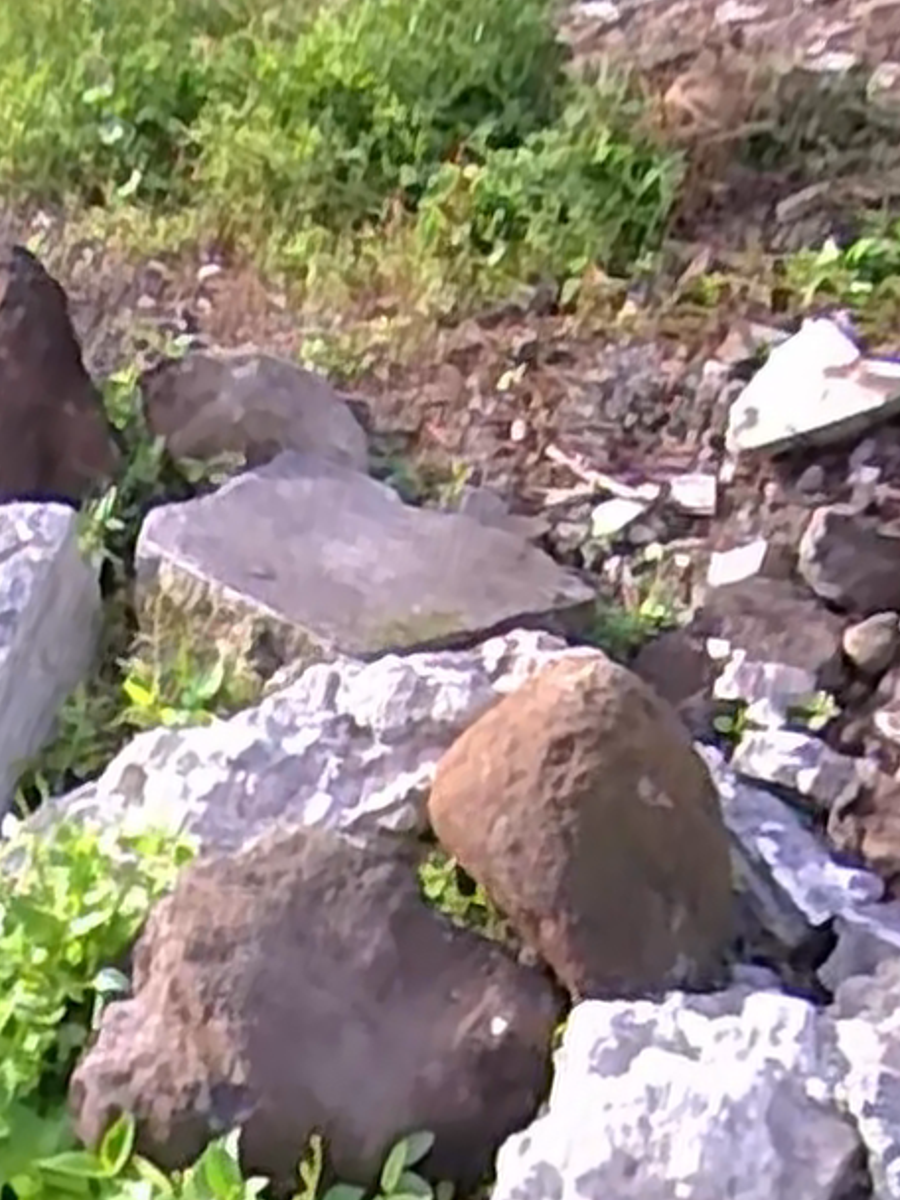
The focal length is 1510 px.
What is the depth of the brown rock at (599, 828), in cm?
109.4
